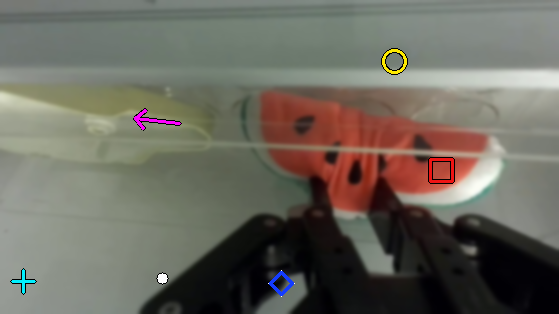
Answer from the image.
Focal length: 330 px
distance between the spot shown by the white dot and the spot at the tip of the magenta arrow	10.1 centimetres
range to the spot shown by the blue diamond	12.5 centimetres
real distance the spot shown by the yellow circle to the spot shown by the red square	9.9 centimetres
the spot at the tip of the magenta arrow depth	18.2 centimetres
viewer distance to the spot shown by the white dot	21.0 centimetres
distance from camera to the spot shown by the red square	15.3 centimetres
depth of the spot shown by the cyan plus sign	22.8 centimetres
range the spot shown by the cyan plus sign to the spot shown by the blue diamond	20.5 centimetres
